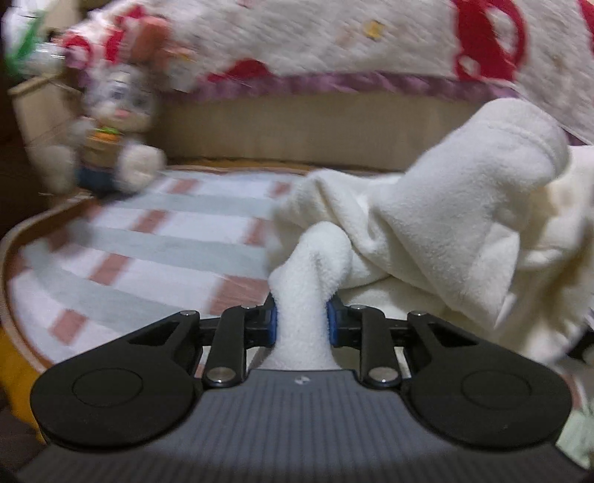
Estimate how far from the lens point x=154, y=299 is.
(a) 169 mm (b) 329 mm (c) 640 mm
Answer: b
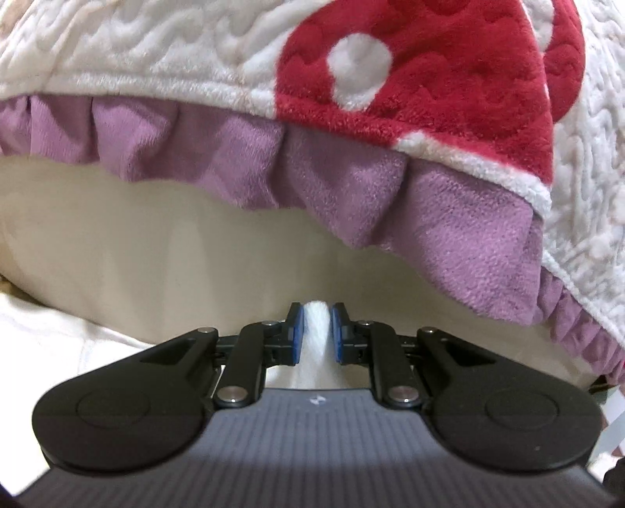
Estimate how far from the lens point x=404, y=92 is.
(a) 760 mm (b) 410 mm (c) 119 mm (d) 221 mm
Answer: c
